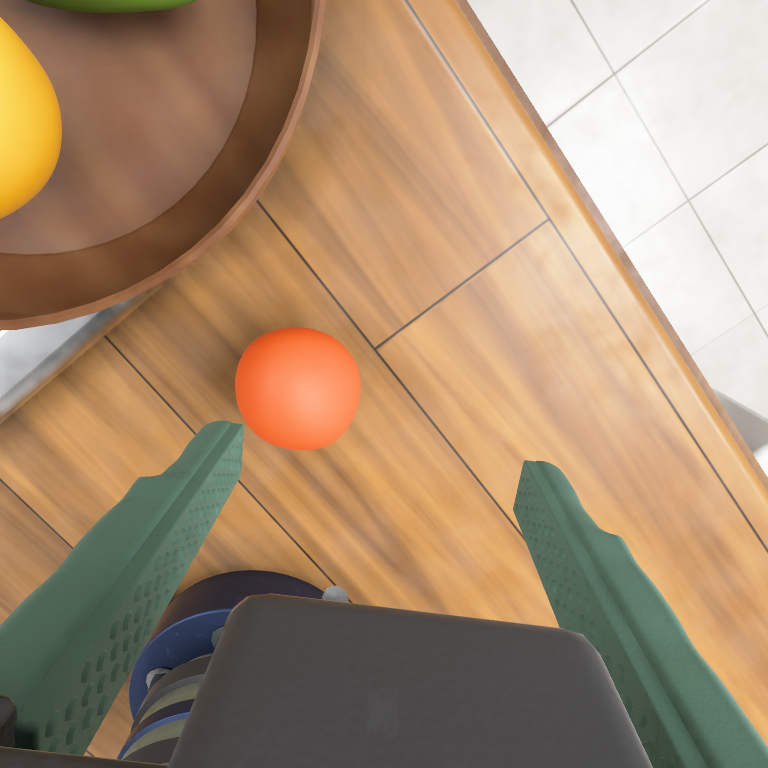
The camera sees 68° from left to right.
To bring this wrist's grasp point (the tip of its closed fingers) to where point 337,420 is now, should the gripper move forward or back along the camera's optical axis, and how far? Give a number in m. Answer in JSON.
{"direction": "forward", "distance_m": 0.140}

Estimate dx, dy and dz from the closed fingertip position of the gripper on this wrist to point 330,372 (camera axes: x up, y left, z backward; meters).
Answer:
(0.031, 0.027, -0.134)

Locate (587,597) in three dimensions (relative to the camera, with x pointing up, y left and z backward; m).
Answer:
(-0.041, -0.039, -0.110)

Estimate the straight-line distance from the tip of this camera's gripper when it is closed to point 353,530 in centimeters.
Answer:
27.5

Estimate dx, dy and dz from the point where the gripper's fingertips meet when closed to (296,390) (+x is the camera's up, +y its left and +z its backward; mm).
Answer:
(21, 44, -124)

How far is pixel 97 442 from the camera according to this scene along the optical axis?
16.10 inches

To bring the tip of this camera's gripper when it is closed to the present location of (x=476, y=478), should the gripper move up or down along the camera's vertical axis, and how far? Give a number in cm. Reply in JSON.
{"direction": "down", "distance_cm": 4.4}

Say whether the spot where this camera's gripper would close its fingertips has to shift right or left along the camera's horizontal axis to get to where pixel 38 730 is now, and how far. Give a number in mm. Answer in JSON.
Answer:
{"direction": "left", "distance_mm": 41}

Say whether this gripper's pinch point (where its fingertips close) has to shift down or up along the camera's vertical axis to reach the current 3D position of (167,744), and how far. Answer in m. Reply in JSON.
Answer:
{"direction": "down", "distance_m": 0.177}

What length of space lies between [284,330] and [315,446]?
2.60 inches

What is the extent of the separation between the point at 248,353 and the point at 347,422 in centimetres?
6.6

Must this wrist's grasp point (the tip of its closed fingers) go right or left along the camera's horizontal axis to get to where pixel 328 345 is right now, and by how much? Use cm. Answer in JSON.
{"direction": "left", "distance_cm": 2.9}

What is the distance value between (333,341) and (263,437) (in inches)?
2.59

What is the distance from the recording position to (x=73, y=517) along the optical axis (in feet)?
1.402

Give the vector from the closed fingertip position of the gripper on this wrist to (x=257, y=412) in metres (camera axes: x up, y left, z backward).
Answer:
(0.009, 0.066, -0.133)

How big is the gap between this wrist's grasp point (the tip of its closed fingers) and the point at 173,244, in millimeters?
220

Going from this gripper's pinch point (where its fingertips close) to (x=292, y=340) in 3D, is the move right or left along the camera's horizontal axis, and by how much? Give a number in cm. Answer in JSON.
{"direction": "left", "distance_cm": 4.8}

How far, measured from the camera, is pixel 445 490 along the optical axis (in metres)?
0.417

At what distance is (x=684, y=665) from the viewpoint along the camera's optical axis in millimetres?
91

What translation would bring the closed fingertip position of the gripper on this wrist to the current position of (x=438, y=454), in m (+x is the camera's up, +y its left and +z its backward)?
(-0.026, -0.040, -0.241)
